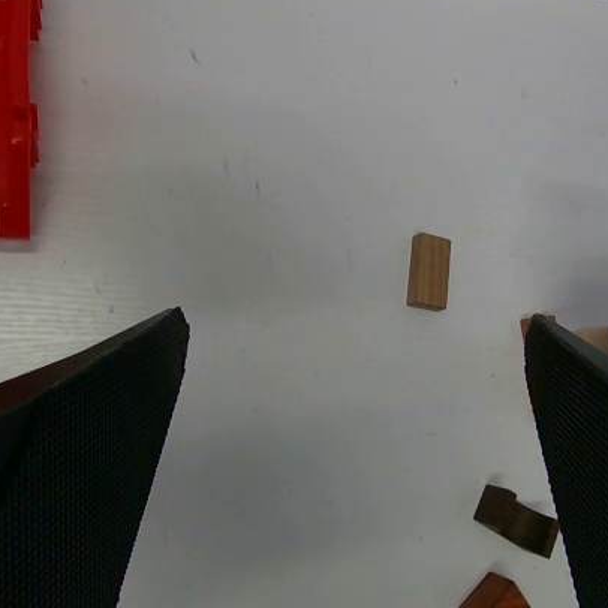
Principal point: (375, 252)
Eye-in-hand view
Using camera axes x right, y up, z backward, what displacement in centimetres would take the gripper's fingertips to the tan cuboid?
(5.0, 0.2, -33.0)
